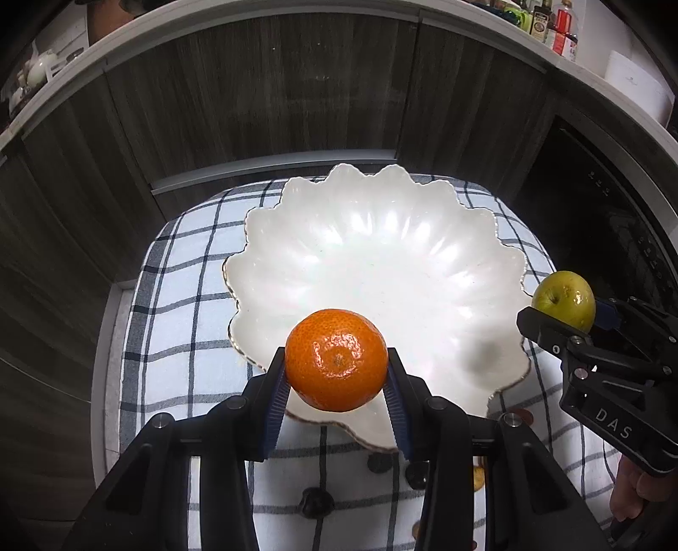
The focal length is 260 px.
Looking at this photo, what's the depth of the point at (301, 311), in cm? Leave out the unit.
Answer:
24.9
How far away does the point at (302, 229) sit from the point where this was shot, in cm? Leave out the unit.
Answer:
27.5
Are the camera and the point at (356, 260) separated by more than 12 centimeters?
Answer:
yes
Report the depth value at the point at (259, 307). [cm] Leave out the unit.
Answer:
21.5
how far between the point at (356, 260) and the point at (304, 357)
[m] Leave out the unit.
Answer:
0.200
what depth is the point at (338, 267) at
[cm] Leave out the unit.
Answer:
27.9
